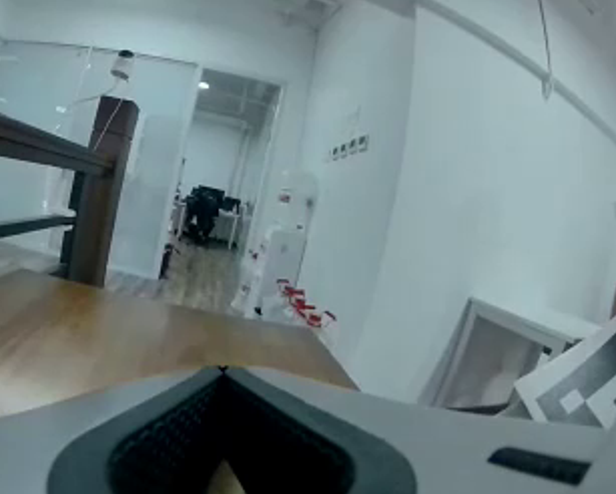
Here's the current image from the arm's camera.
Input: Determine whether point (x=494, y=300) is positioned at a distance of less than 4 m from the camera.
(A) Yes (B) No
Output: (A) Yes
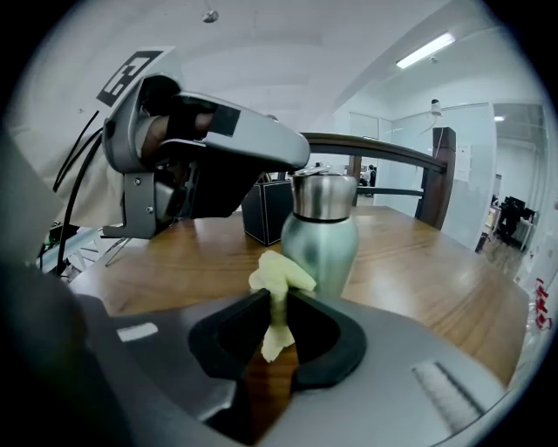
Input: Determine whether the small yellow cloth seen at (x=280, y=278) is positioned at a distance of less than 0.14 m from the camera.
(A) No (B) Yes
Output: (B) Yes
